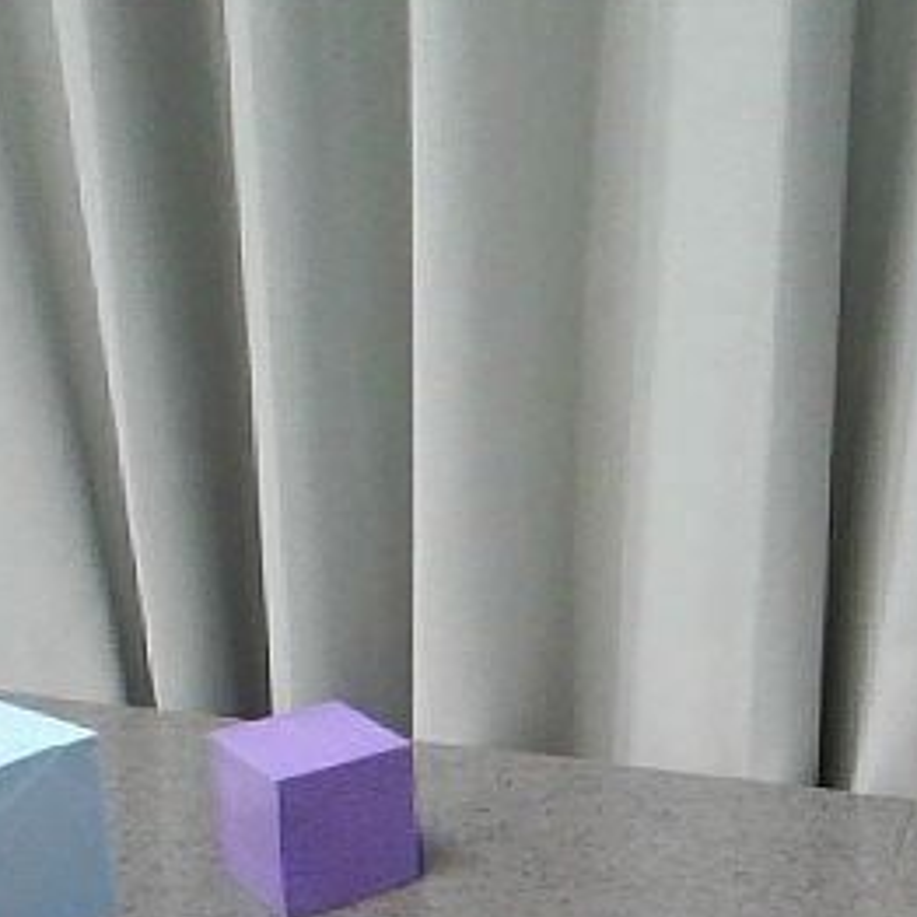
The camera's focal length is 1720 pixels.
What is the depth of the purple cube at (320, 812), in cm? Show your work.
Real size ≈ 8.1 cm
Opposite edges: (295, 710), (343, 904)
Size in the image = √((343 - 295)² + (904 - 710)²) = 200 px
Depth = focal length · real size / size in the image = 1720 · 8.1 / 200 = 69.7 cm
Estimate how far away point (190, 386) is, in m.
0.836
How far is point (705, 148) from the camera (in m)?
0.696
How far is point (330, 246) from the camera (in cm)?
78.5
